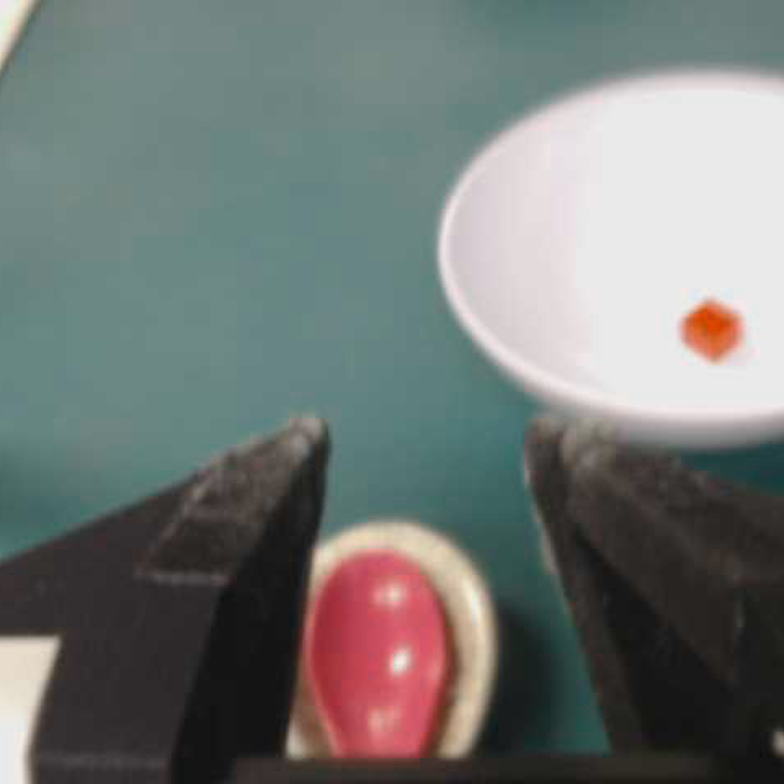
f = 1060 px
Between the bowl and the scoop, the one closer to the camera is the scoop.
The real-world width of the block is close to 0.018 meters.
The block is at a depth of 0.362 meters.
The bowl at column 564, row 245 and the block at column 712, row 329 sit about 0.065 meters from each other.
